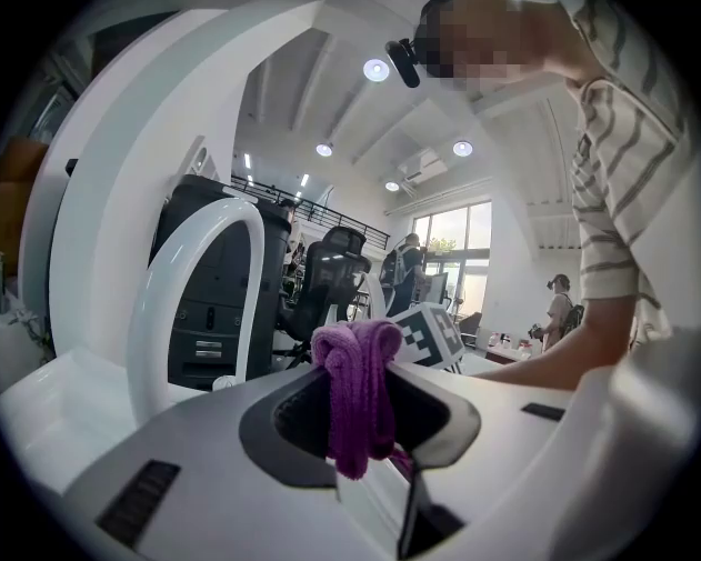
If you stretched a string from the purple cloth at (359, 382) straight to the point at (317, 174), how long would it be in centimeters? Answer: It comes to 660cm.
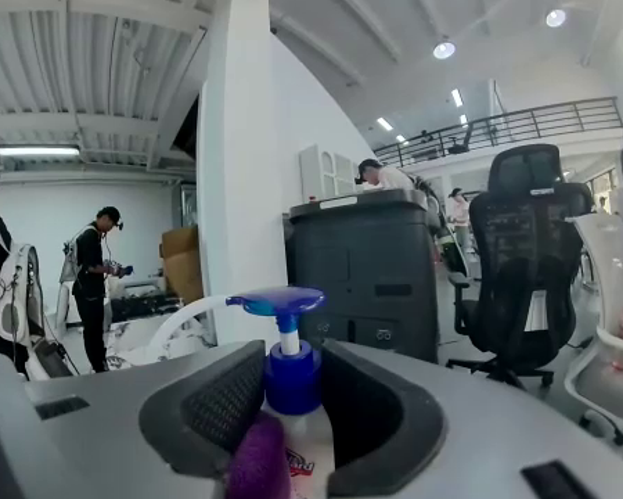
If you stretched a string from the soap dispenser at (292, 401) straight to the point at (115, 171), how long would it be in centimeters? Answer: It comes to 413cm.
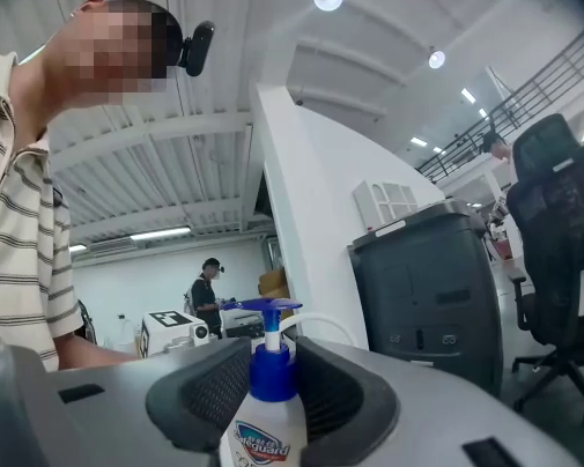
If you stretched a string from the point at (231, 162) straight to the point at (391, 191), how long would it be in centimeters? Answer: It comes to 213cm.
